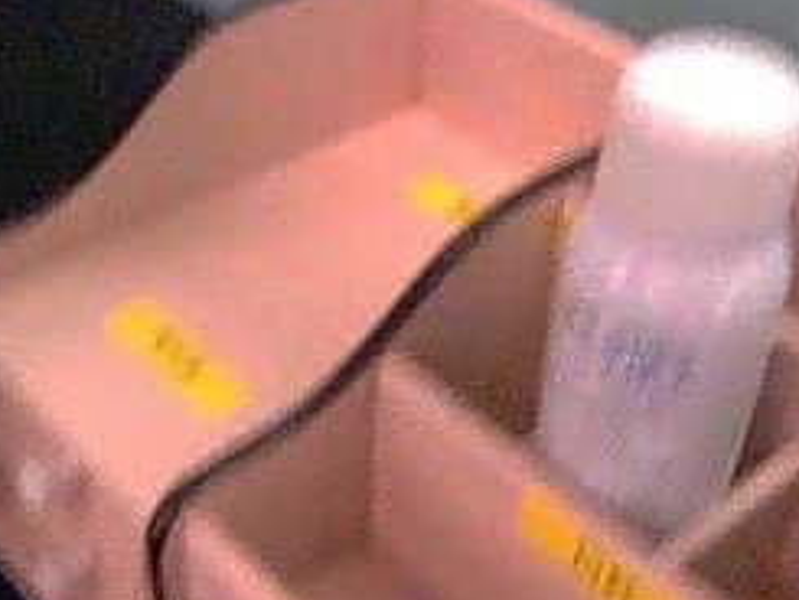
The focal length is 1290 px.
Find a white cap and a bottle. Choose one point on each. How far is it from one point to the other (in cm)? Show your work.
White cap: pixel (712, 105), depth ≈ 22.0 cm
Bottle: pixel (676, 259), depth ≈ 23.3 cm
Offset across the image ≈ 2.5 cm
Depth offset = 23.3 - 22.0 = 1.3 cm
Total distance = √(offset across the image² + depth offset²) = √(2.5² + 1.3²) = 2.8 cm
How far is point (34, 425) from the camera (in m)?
0.327
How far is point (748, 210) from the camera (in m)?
0.225
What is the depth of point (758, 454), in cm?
30.1
